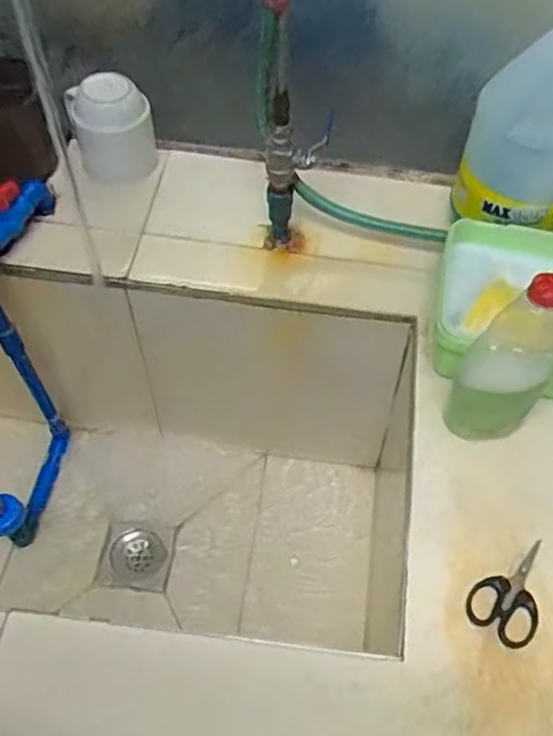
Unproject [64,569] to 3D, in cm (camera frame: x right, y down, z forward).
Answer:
(-31.6, 30.3, 103.5)

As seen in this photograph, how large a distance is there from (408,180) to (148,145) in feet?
1.171

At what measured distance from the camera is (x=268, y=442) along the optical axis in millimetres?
1121

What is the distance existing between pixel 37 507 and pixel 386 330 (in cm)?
57.9

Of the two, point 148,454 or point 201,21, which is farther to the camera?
point 148,454

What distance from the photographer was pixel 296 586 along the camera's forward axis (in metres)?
1.022

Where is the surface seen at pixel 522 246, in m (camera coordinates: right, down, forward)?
(0.292, -0.143, 0.808)

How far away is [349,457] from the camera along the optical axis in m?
1.113

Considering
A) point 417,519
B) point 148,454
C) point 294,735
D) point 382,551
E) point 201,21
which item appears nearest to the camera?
point 294,735

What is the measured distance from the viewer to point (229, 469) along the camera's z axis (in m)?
1.122

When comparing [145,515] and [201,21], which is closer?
[201,21]

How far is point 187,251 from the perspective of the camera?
3.009ft

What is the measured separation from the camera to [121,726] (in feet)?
1.871

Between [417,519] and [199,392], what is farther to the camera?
[199,392]

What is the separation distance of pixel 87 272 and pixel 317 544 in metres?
0.526

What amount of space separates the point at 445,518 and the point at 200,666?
27.1 centimetres

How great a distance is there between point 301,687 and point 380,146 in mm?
738

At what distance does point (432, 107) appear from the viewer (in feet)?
3.137

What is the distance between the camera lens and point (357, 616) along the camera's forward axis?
0.980 metres

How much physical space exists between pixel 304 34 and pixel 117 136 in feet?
0.872

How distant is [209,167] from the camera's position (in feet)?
3.221

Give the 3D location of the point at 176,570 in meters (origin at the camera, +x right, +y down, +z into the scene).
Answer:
(-0.149, 0.306, 1.032)

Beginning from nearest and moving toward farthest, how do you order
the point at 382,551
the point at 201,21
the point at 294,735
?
1. the point at 294,735
2. the point at 201,21
3. the point at 382,551
